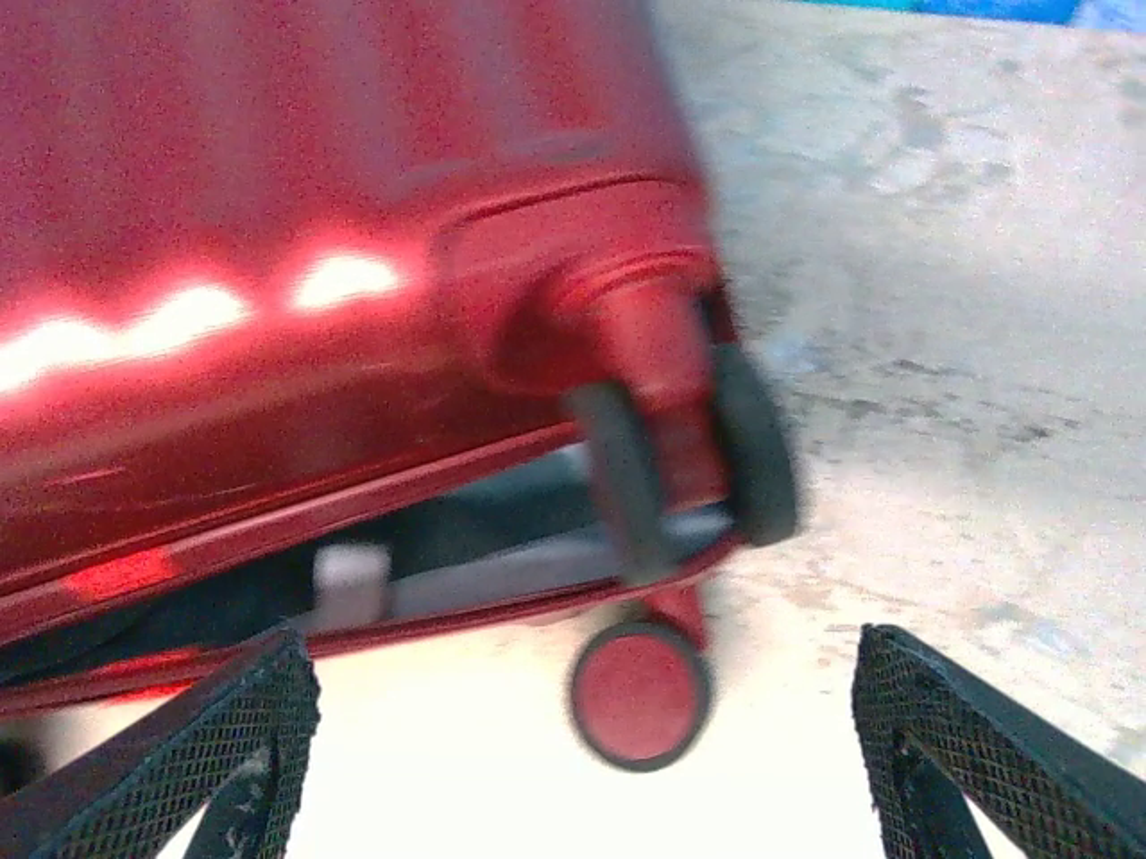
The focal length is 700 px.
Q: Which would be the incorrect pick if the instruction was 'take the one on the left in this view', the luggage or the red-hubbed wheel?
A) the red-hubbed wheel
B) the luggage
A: A
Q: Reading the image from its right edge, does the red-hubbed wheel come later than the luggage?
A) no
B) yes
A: A
